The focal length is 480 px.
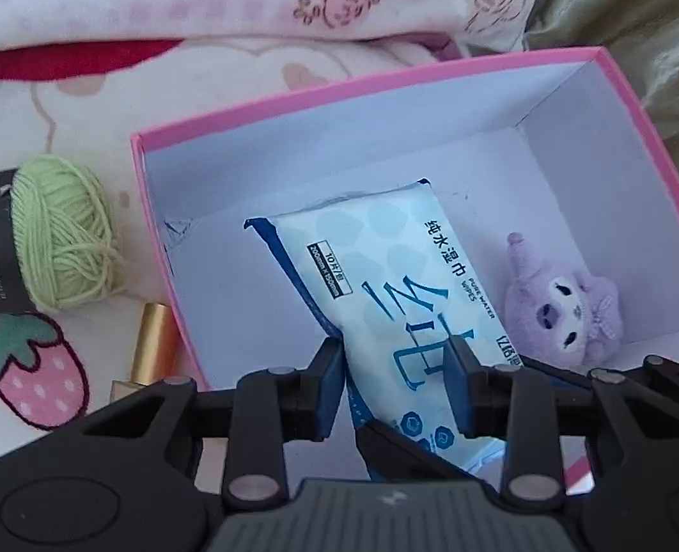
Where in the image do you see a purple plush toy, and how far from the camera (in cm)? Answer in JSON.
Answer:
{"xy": [569, 304], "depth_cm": 27.3}

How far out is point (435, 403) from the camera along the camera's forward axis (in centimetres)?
14.7

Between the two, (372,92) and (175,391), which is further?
(372,92)

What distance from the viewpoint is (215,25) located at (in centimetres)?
28.4

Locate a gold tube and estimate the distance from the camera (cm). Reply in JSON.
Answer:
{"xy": [153, 349], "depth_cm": 23.7}

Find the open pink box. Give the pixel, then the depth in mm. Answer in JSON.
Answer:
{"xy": [361, 93], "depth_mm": 204}

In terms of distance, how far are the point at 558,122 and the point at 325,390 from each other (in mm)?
288

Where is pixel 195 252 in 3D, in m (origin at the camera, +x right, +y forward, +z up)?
(-0.083, 0.268, 0.012)

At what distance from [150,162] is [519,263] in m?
0.214

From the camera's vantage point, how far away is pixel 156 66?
0.281 meters

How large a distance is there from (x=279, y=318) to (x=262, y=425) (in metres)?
0.188

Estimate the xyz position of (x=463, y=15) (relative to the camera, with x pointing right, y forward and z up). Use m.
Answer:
(0.096, 0.333, 0.208)

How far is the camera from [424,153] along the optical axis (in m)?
0.318

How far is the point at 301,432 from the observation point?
103mm

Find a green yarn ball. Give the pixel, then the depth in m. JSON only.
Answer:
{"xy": [22, 240], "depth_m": 0.183}

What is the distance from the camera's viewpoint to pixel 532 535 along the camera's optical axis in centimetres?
5.2

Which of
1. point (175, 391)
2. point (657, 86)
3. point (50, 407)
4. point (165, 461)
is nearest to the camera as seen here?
point (165, 461)

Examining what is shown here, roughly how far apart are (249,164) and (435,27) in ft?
0.683

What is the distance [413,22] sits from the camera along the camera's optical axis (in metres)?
0.322

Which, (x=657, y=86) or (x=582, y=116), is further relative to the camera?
(x=657, y=86)

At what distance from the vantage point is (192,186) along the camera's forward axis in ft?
0.738
